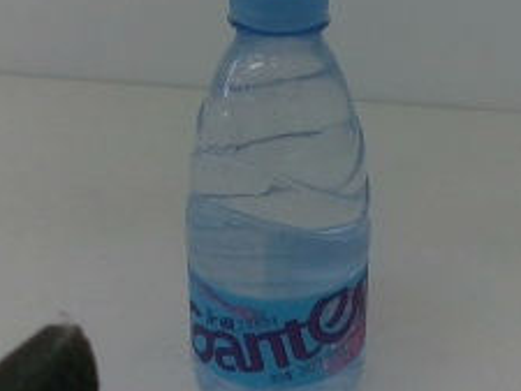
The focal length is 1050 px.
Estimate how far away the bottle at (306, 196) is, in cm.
35.4
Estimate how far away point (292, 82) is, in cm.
32.4
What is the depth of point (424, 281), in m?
0.474
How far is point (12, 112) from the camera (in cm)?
61.6
